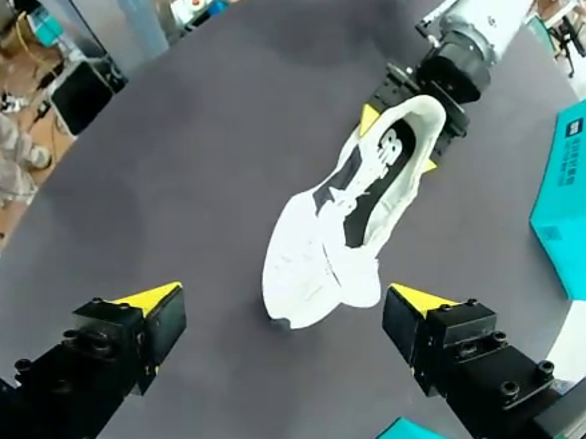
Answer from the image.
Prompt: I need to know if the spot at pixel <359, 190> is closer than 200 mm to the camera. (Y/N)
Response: N.

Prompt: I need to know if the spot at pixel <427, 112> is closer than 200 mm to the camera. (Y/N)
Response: N.

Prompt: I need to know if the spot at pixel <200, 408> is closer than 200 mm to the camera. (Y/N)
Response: N.

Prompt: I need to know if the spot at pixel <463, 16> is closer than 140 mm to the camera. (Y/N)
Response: N.

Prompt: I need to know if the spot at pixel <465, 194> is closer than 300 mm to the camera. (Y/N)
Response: N.

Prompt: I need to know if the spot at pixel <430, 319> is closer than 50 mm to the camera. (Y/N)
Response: N.

